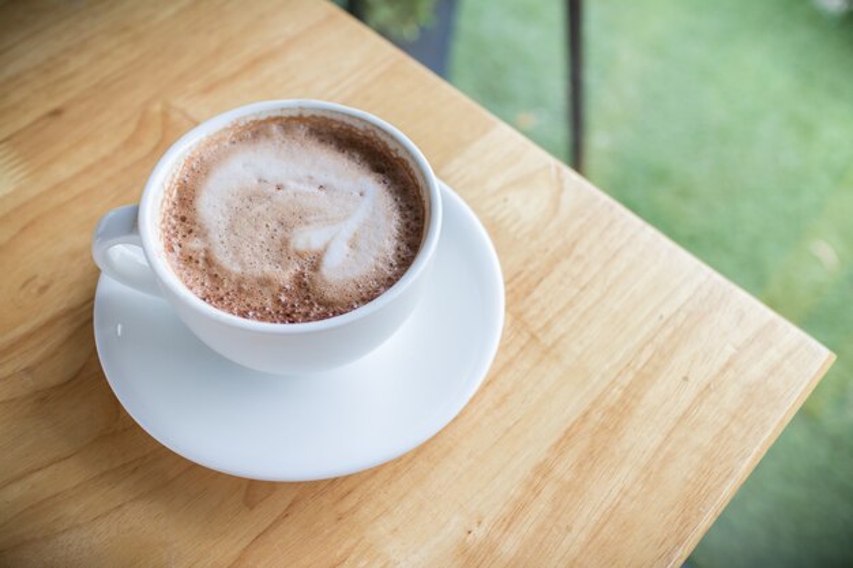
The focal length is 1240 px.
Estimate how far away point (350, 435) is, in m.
0.427
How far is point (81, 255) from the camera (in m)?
0.487
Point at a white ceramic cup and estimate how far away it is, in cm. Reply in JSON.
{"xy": [263, 334], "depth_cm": 40.3}
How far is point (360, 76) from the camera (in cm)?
54.9
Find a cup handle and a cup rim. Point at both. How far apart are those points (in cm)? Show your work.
Cup handle: pixel (123, 251), depth ≈ 44.3 cm
Cup rim: pixel (269, 326), depth ≈ 40.3 cm
Offset in the image plane ≈ 6.2 cm
Depth offset = 44.3 - 40.3 = 4.0 cm
Total distance = √(offset in the image plane² + depth offset²) = √(6.2² + 4.0²) = 7.4 cm
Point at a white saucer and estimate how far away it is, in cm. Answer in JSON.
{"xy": [311, 403], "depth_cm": 43.6}
